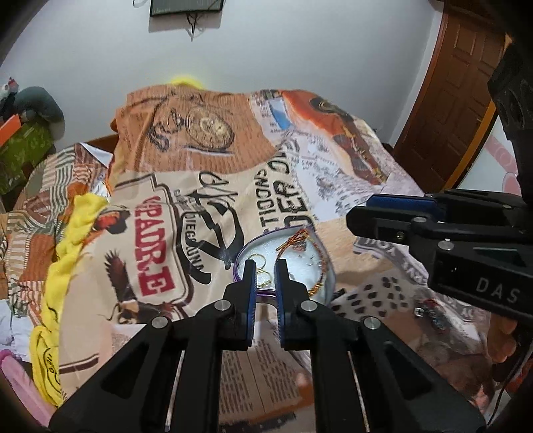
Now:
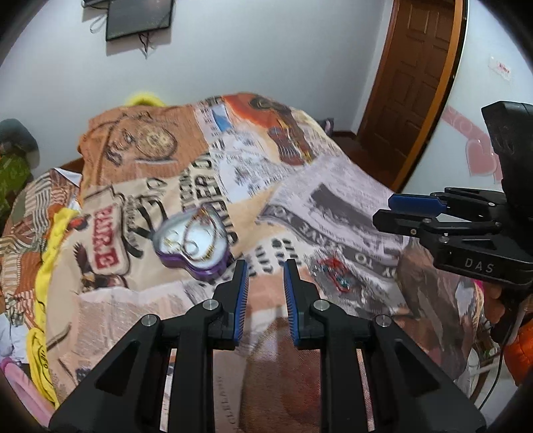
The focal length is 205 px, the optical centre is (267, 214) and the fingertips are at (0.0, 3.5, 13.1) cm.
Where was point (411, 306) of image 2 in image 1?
[483, 346]
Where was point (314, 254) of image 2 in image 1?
[415, 294]
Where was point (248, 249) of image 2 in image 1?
[352, 286]
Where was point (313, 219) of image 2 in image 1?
[409, 253]
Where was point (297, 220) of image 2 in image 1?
[398, 254]
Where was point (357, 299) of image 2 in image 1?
[448, 340]
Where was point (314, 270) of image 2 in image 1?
[418, 312]
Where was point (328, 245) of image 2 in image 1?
[423, 283]
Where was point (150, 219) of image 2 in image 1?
[221, 232]
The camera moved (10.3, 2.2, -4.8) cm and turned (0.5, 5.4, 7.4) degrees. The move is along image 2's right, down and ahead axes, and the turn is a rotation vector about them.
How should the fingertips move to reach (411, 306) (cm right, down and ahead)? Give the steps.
Same point in image 1: (483, 346)
Lens distortion: too large to triangulate
Depth ≈ 16.0 cm
Right of the camera ≈ 15.1 cm
Down from the camera ≈ 9.7 cm
From the fingertips = (right, down, depth) - fingertips = (15.1, 9.7, 16.0) - (0.0, 3.5, 13.1) = (15.1, 6.2, 2.9) cm
Would closing now pinch that exact spot? no
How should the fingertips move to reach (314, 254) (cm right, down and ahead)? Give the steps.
Same point in image 1: (415, 294)
Lens distortion: too large to triangulate
Depth ≈ 23.2 cm
Right of the camera ≈ 5.5 cm
Down from the camera ≈ 4.7 cm
From the fingertips = (right, down, depth) - fingertips = (5.5, 4.7, 23.2) - (0.0, 3.5, 13.1) = (5.5, 1.2, 10.1) cm
Would closing now pinch that exact spot? no
